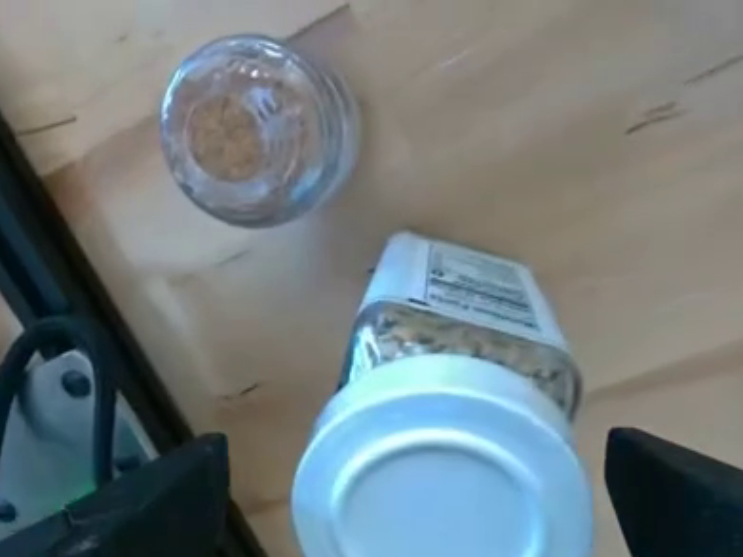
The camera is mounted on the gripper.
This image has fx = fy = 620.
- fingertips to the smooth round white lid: 3 cm
